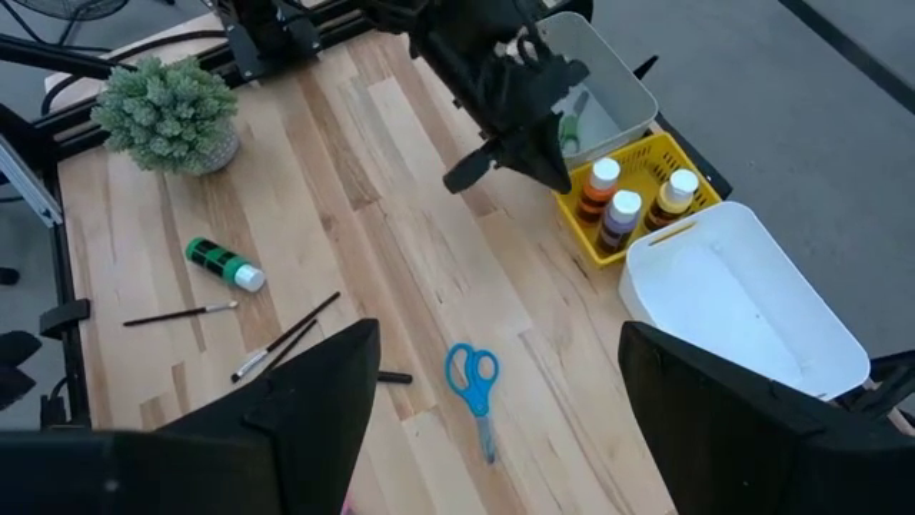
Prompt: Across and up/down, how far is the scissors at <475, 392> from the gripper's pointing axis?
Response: 0.6 centimeters to the right, 24.7 centimeters down.

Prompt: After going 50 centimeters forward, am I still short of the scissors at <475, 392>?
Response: Nope.

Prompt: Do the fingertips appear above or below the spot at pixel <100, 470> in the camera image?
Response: Above.

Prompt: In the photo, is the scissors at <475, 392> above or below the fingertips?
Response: Below.

